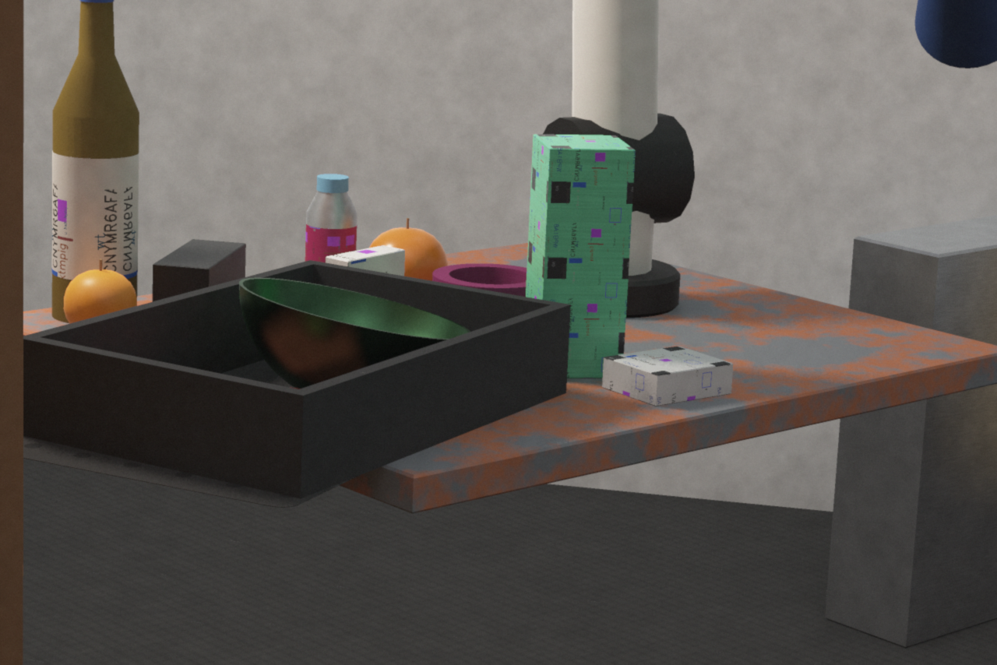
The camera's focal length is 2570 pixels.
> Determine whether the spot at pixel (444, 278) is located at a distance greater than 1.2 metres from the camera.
Yes
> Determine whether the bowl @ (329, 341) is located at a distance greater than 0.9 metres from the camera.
Yes
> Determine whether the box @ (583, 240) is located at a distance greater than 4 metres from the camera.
No
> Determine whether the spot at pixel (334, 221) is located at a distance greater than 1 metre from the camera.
Yes
